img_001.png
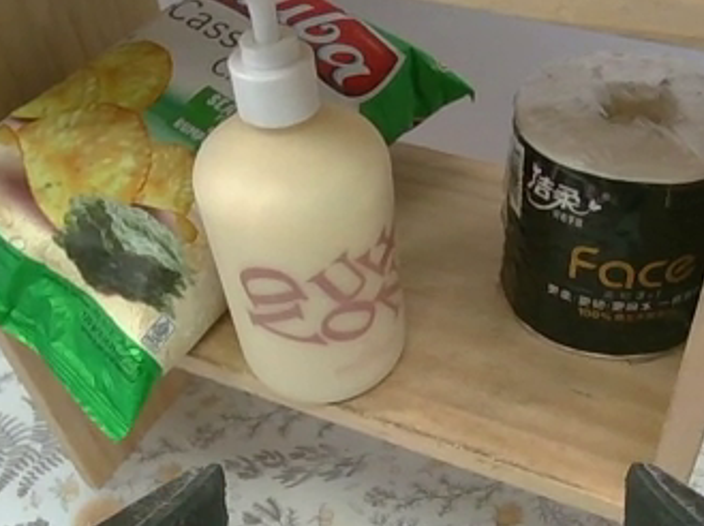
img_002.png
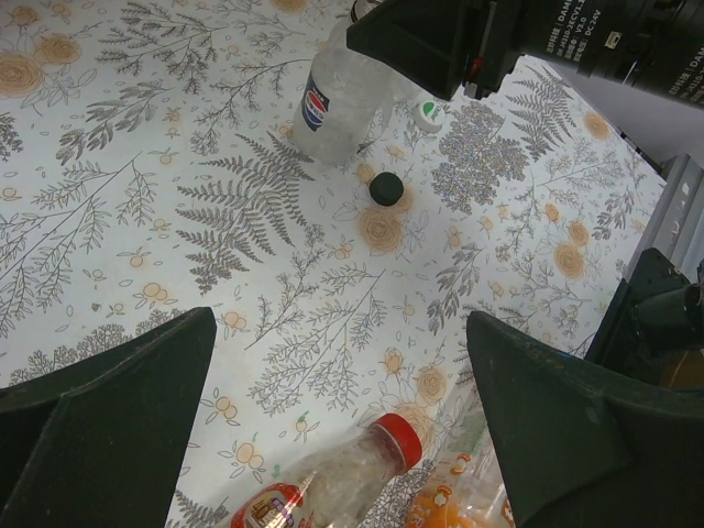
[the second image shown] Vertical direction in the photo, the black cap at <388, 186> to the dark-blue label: up.
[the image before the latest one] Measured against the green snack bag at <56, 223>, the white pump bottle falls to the right in the image.
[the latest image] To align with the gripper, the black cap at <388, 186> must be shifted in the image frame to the left.
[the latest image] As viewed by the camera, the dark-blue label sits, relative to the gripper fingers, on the left.
